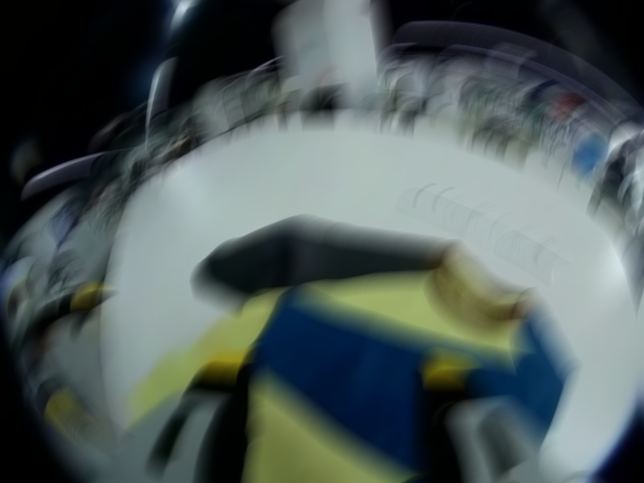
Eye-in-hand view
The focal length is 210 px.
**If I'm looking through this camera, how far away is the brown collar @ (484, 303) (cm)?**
17.5 cm

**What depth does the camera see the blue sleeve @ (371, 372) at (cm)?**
15.1 cm

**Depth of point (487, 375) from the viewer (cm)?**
12.6 cm

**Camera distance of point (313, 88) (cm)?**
207.3 cm

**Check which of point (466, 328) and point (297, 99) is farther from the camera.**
point (297, 99)

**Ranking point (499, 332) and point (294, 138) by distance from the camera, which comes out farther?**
point (294, 138)

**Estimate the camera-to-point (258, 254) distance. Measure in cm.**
25.7 cm

